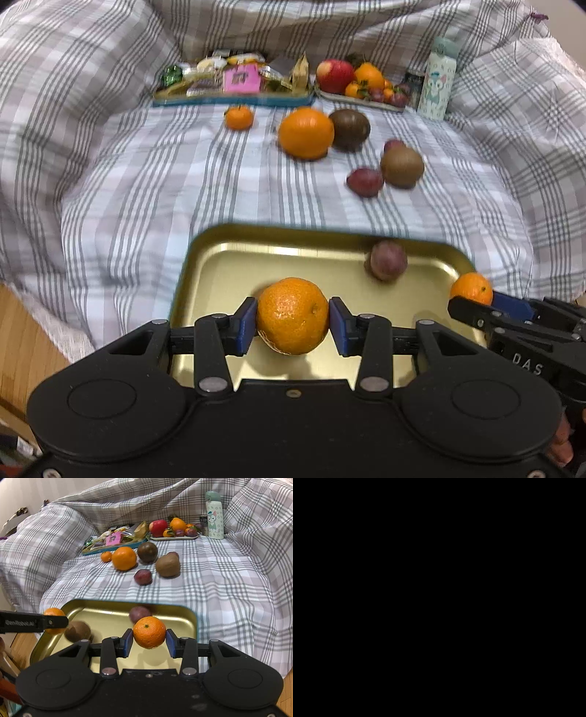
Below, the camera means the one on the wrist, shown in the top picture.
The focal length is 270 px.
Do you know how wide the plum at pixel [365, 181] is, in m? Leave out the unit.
0.039
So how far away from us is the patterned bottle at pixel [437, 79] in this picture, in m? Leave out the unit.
0.446
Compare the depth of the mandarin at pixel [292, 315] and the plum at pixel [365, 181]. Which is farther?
plum
